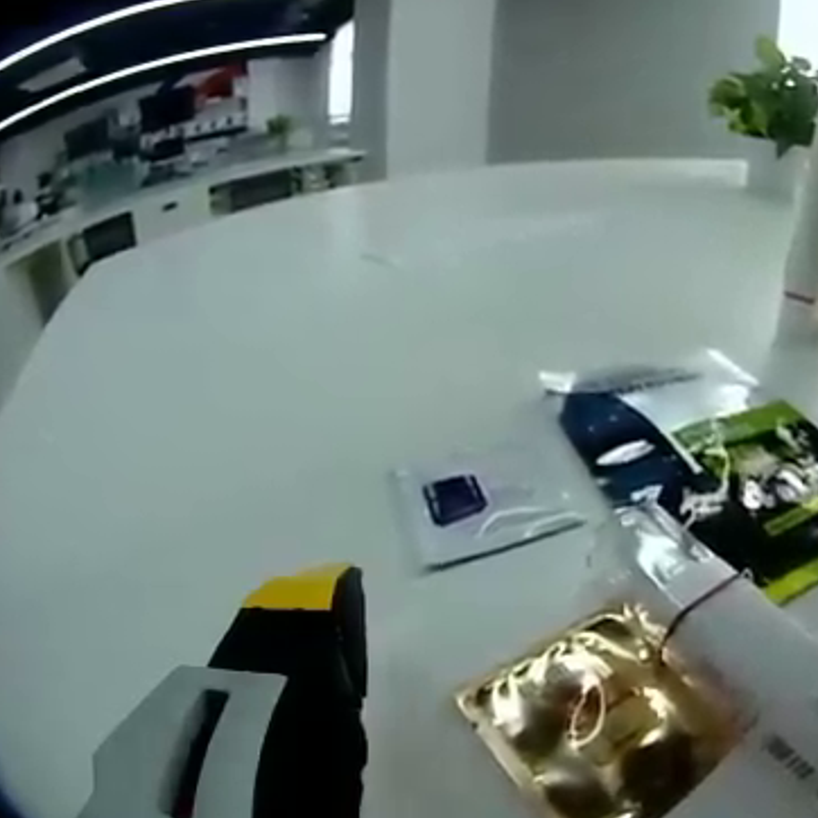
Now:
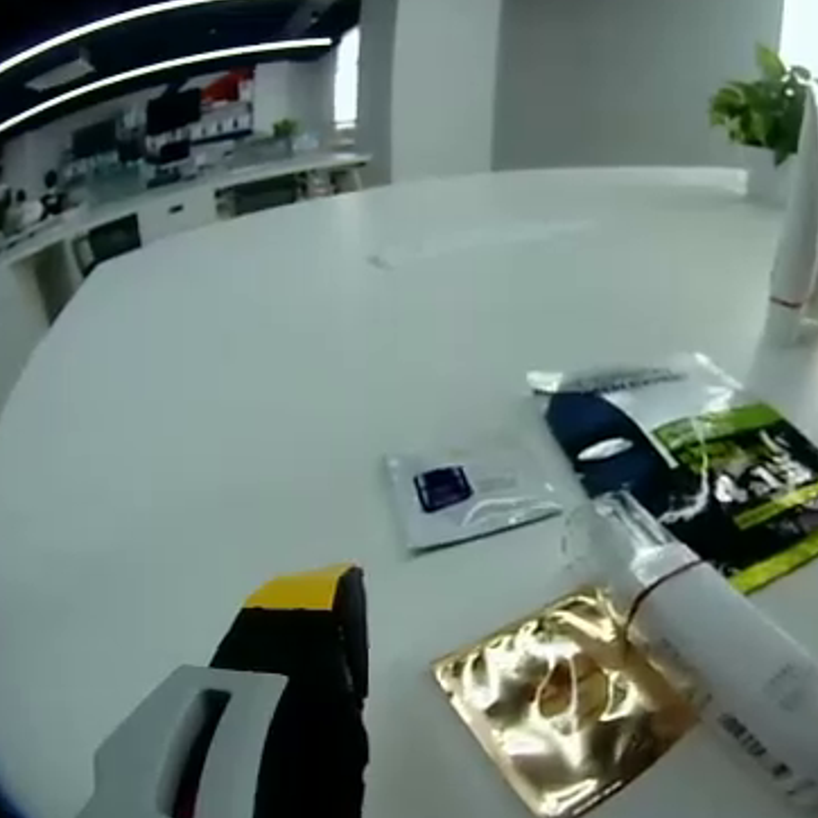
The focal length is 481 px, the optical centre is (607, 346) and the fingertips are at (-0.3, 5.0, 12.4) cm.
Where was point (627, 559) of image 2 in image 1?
[659, 574]
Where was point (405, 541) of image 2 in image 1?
[418, 556]
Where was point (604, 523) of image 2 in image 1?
[630, 535]
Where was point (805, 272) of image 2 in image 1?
out of view
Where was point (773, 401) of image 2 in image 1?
[792, 399]
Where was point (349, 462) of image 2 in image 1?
[352, 471]
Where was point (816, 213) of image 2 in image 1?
out of view
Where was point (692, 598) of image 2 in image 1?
[732, 615]
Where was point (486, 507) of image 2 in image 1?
[503, 518]
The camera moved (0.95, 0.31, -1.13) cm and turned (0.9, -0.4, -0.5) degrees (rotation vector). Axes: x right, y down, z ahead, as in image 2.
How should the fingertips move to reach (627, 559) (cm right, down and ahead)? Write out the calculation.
In image 1: (659, 574)
Lens distortion: too large to triangulate
Depth by eye ≈ 13.9 cm
Right of the camera ≈ 0.6 cm
Down from the camera ≈ 6.6 cm
From the fingertips = (right, down, depth) - fingertips = (0.6, 6.6, 13.9) - (-0.3, 5.0, 12.4) = (0.9, 1.6, 1.5) cm
Between the fingers? maybe
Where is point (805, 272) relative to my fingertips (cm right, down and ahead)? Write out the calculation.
In image 1: out of view, so can't triangulate
Depth by eye ≈ 31.0 cm
Right of the camera ≈ 13.7 cm
Down from the camera ≈ -5.2 cm
From the fingertips = (right, down, depth) - fingertips = (13.7, -5.2, 31.0) - (-0.3, 5.0, 12.4) = (14.0, -10.2, 18.6) cm
Between the fingers? no
